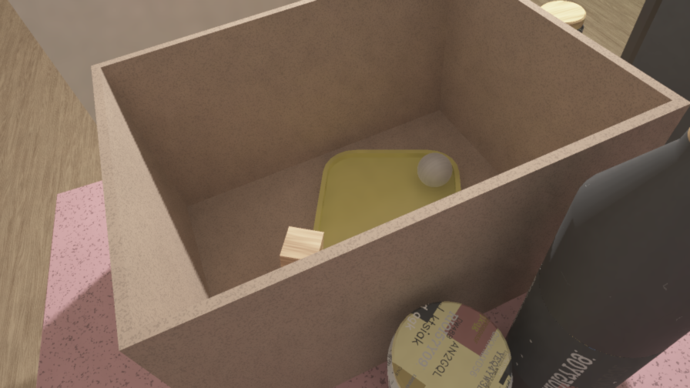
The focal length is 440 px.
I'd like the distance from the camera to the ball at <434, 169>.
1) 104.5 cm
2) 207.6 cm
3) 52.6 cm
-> 3
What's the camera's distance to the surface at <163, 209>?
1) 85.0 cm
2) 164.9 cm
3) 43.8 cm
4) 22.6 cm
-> 3
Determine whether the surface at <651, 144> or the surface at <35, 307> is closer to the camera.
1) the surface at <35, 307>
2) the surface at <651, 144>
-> 2
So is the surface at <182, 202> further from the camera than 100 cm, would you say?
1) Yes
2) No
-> 2
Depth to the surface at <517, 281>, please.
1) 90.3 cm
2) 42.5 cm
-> 2
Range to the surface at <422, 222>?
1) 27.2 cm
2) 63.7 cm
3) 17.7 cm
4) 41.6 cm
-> 1
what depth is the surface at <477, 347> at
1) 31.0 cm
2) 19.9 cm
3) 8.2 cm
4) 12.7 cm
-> 1
